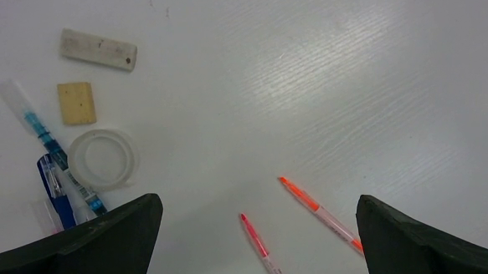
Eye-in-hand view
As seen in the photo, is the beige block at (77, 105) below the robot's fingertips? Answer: no
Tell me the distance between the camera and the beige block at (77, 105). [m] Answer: 0.26 m
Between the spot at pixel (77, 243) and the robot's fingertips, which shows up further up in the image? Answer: the robot's fingertips
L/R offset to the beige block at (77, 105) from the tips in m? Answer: 0.15 m to the left
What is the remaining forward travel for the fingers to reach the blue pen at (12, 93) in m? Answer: 0.12 m
